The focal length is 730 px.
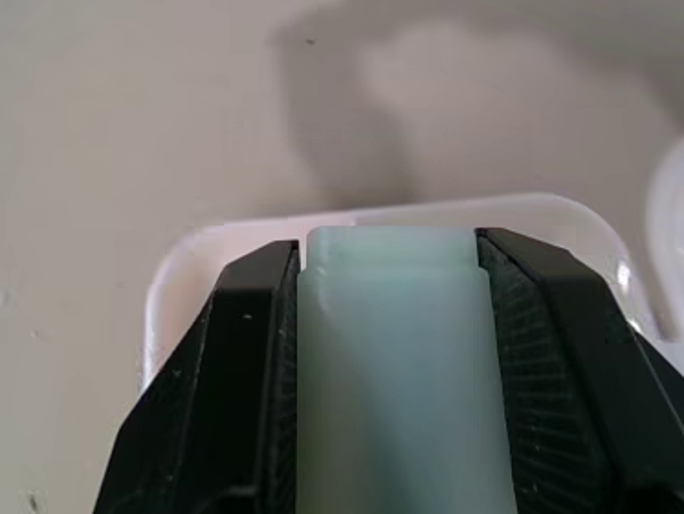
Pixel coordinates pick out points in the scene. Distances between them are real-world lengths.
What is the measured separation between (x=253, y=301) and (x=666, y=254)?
10.8 centimetres

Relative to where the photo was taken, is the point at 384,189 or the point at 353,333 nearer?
the point at 353,333

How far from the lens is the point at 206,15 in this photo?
199mm

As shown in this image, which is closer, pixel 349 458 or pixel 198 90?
pixel 349 458

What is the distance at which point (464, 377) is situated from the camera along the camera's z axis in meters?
0.087

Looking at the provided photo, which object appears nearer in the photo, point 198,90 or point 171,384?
point 171,384

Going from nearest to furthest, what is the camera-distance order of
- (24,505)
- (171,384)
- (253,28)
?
(171,384), (24,505), (253,28)

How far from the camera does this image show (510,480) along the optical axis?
82mm

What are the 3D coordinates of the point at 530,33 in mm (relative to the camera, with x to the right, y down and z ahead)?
(50, -59, 189)

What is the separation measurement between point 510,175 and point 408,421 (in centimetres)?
9.7

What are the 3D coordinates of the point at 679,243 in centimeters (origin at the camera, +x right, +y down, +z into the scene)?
(7.0, -0.3, 15.1)

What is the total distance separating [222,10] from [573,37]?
9.7 cm

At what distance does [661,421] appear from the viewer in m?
0.063

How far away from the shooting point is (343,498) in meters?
0.081

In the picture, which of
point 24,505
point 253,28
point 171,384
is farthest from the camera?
point 253,28

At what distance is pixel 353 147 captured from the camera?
17.6cm

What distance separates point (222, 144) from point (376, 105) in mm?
40

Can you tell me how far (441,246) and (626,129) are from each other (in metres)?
0.097

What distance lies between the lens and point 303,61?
0.190 metres

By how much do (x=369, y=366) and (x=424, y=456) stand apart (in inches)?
0.47

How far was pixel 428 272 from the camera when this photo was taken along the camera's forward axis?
9.3 centimetres

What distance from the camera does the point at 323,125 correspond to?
7.06 inches

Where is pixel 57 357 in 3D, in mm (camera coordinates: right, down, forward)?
(-60, 21, 155)
